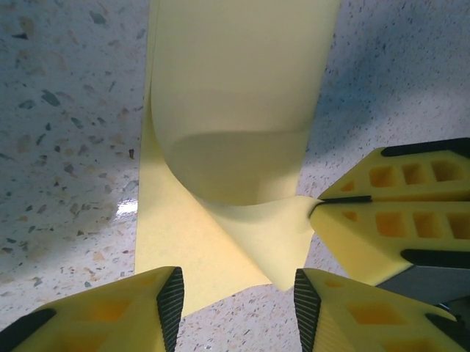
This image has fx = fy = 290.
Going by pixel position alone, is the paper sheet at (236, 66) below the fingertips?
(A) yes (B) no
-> B
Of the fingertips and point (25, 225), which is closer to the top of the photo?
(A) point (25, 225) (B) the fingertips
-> A
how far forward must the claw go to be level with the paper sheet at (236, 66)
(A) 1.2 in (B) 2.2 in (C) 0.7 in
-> B
